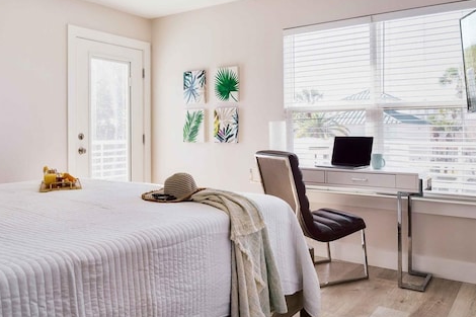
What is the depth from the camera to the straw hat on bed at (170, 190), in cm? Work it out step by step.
Opposite edges: (145, 200), (187, 173)
Actual span parallel to the image plane ~ 26.0 cm
Span in the image = sqrt((187 - 145)**2 + (200 - 173)**2) = 50 px
Focal length ~ 420 px
Depth = focal length * actual span / span in the image = 420 * 26.0 / 50 = 218.4 cm
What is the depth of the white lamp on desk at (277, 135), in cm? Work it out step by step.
Opposite edges: (277, 120), (278, 150)
Actual span parallel to the image plane ~ 25.5 cm
Span in the image = sqrt((278 - 277)**2 + (150 - 120)**2) = 30 px
Depth = focal length * actual span / span in the image = 420 * 25.5 / 30 = 357.0 cm
